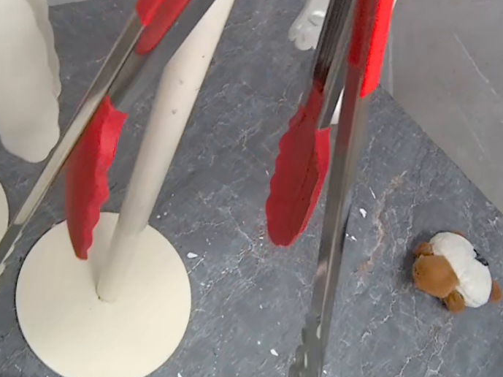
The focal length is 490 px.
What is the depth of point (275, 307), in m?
0.439
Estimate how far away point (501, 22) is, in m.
0.590
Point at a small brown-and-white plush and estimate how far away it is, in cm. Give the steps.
Pixel: (450, 269)
Endpoints: (424, 291), (483, 259)
Size in pixels = sqrt((483 - 424)^2 + (291 - 259)^2) = 67 px
Actual size: about 6.9 cm
Distance from the camera = focal length * actual size / size in pixels = 490 * 6.9 / 67 = 50.5 cm
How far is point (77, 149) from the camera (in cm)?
17.9
